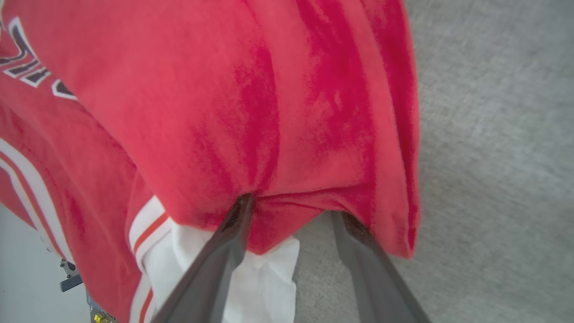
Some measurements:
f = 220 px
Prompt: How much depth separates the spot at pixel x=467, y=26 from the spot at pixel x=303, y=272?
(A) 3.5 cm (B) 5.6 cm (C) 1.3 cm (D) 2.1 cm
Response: (A) 3.5 cm

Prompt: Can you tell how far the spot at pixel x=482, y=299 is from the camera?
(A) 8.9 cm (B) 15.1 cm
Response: (A) 8.9 cm

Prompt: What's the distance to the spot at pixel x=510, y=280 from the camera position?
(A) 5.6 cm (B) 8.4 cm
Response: (B) 8.4 cm

